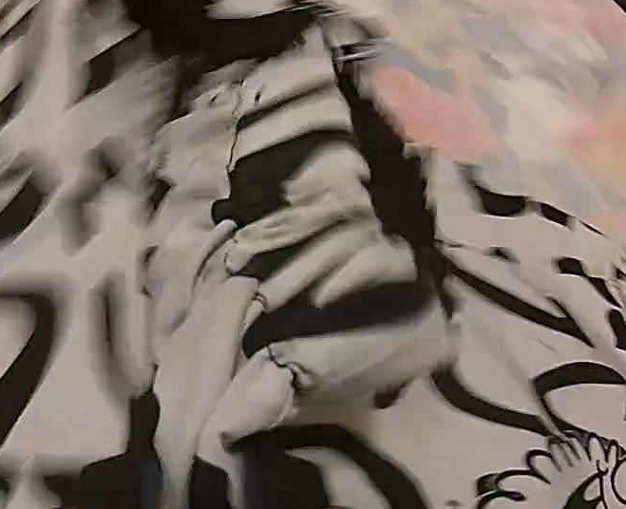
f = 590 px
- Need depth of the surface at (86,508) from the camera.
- 8.2 cm.
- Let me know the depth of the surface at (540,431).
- 24.2 cm.
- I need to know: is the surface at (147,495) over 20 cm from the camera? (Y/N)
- N.
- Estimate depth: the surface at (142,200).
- 25.7 cm.
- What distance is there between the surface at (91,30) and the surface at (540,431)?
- 30.6 cm.
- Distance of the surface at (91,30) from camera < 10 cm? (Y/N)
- N.
